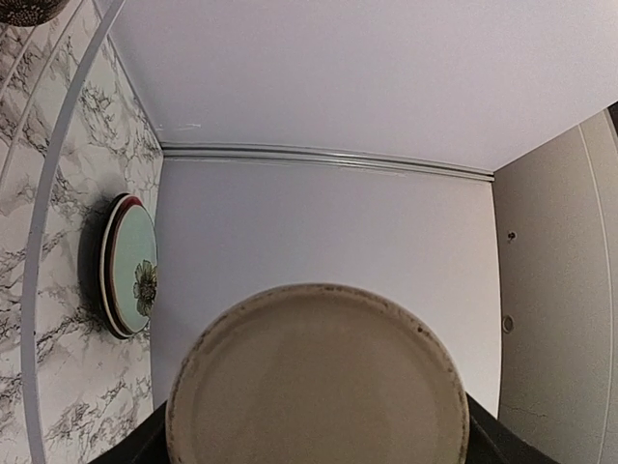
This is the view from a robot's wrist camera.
Operator: distance from camera to the pale green floral plate at pixel (137, 280)?
Robot: Depth: 48.3 centimetres.
Operator: What's the distance to the cream dark-rimmed plate at pixel (110, 252) from the camera position?
Robot: I'd estimate 35.5 centimetres.
Operator: Where along the depth axis is the surface at (226, 273), counting from the camera?
Robot: Estimated at 72.1 centimetres.
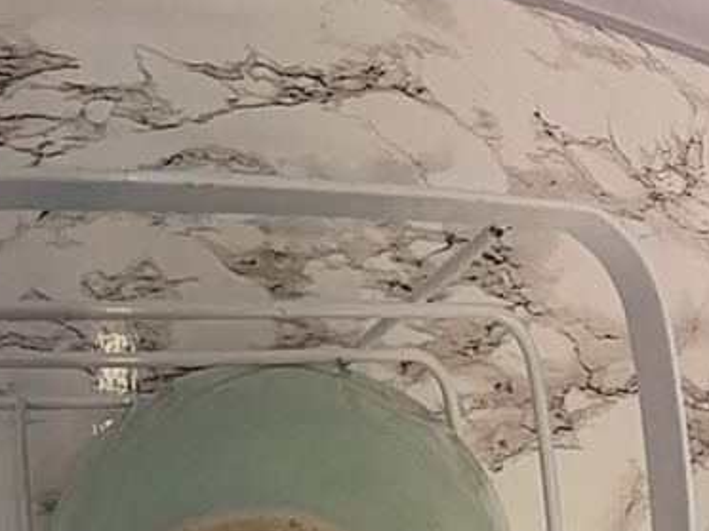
Operator: distance from camera to the small pale green bowl at pixel (275, 476)?
Robot: Depth: 10.6 centimetres.
Operator: What's the distance to the surface at (96, 236) from the camera position?
Robot: I'd estimate 19.0 centimetres.
Operator: Where along the depth axis is the surface at (364, 318), counting from the camera?
Robot: Estimated at 22.0 centimetres.
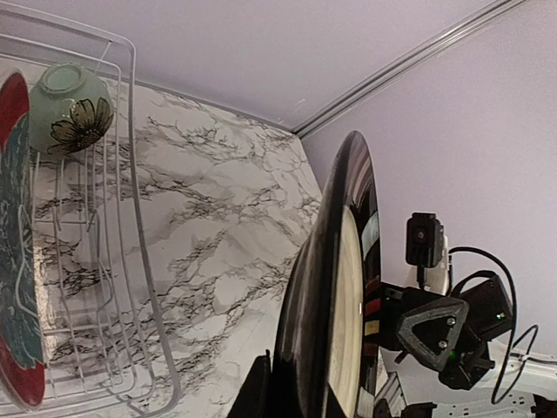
Operator: distance from camera to the green bowl at pixel (69, 109)?
Robot: Depth: 23.4 centimetres.
Operator: What's the distance to the surface at (487, 315) from the camera position?
Robot: I'd estimate 25.6 centimetres.
Operator: Where along the depth axis is the surface at (239, 186), counting from the camera?
Robot: Estimated at 52.8 centimetres.
